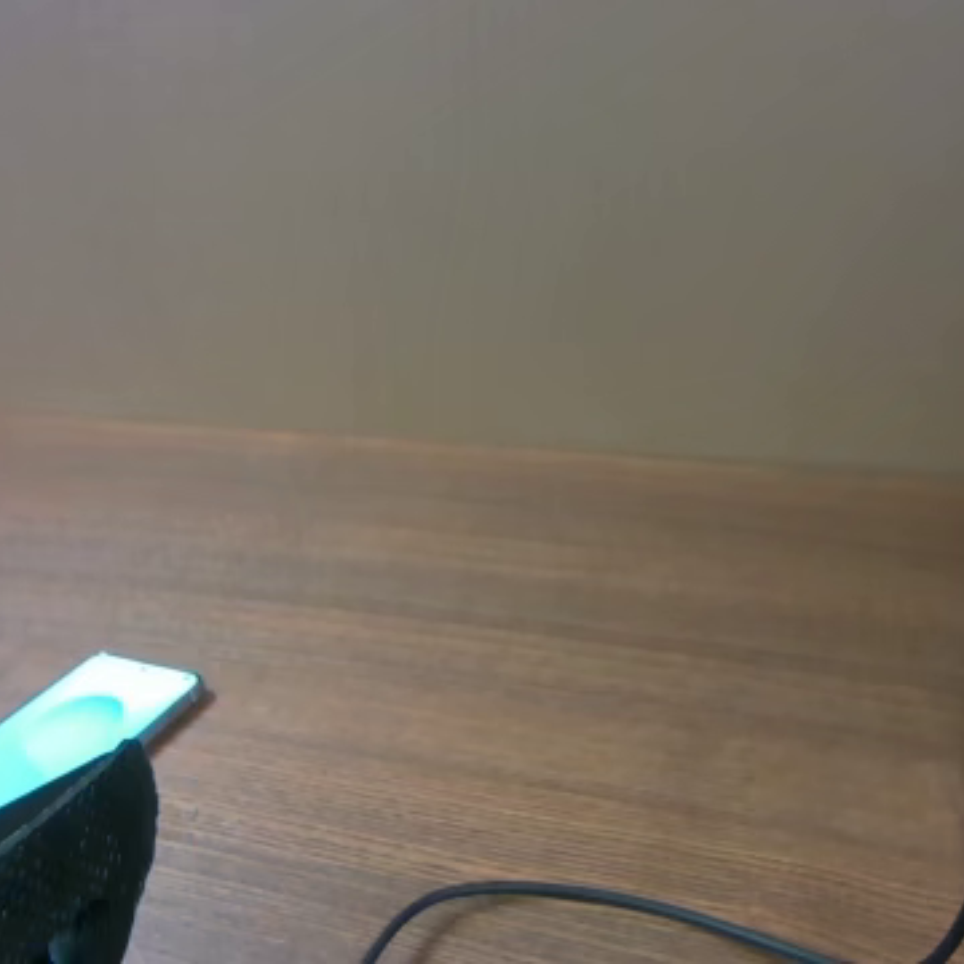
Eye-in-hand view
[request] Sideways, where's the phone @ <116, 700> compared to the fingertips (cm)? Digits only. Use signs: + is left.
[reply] 20.4
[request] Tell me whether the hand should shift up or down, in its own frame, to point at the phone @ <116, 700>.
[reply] down
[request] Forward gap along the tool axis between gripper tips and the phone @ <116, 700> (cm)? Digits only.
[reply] 23.3
